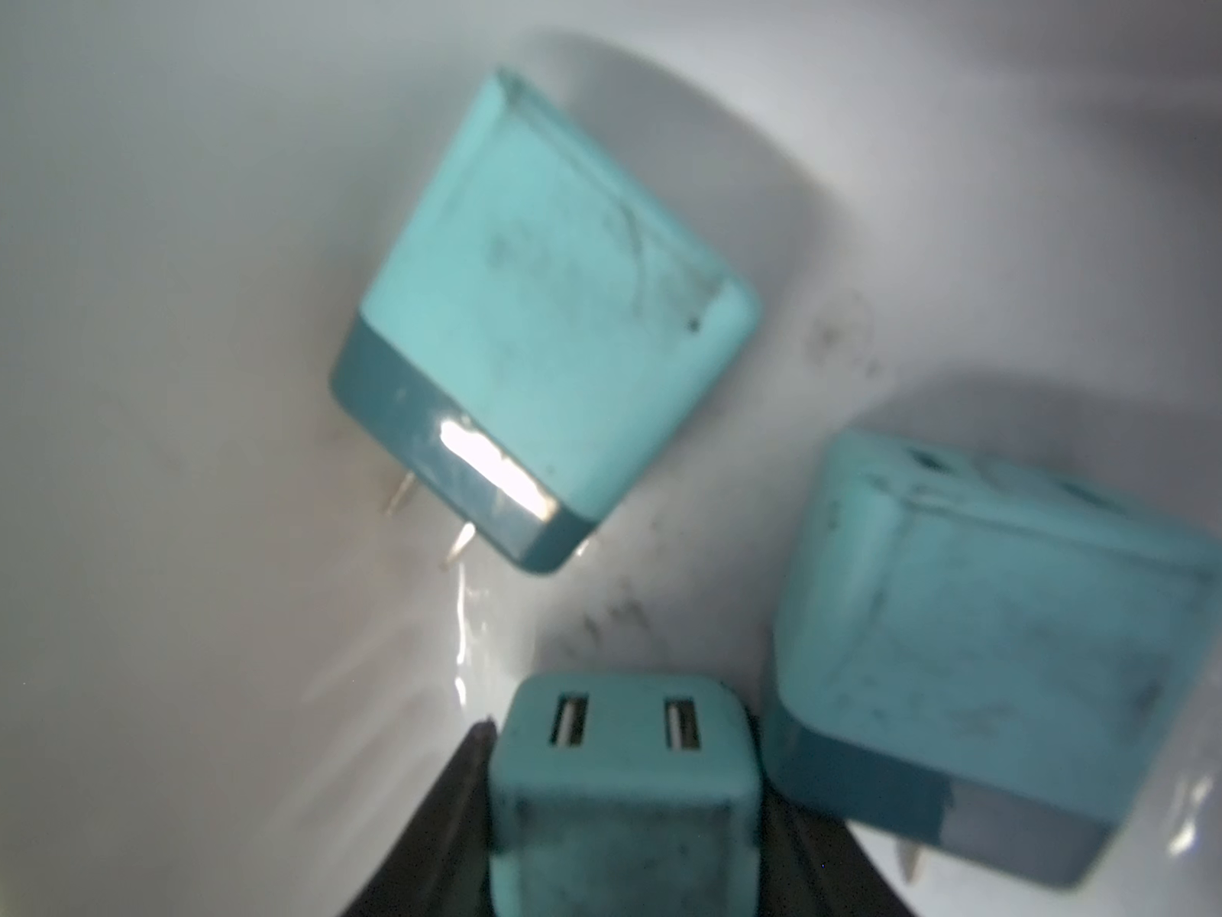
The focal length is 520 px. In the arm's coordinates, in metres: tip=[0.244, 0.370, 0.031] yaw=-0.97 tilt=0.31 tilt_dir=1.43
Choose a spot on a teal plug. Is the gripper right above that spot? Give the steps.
Teal plug: pixel (661, 857)
Spot straight below the gripper: (595, 755)
Gap right in the image ≈ 0.015 m
Gap up in the image ≈ 0.009 m, ignoring height (the point only appears below the landing spot because of the viewpoint)
Image right, in the arm's axes = (cos(yaw), sin(yaw)) = (cos(-0.97), sin(-0.97)) = (0.565, -0.825)
Image up, in the arm's axes = (-sin(yaw), cos(yaw)) = (0.825, 0.565)
Move = gap right × image right + gap up × image up = 0.015 × (0.565, -0.825) + 0.009 × (0.825, 0.565) = (0.016, -0.007) m
Target = tip + move = (0.244, 0.370) + (0.016, -0.007) = (0.260, 0.363) m
Length of the move = √(0.016² + (-0.007)²) = 0.017 m
Lined up (within 0.02 m)? 0.017 < 0.02, so yes
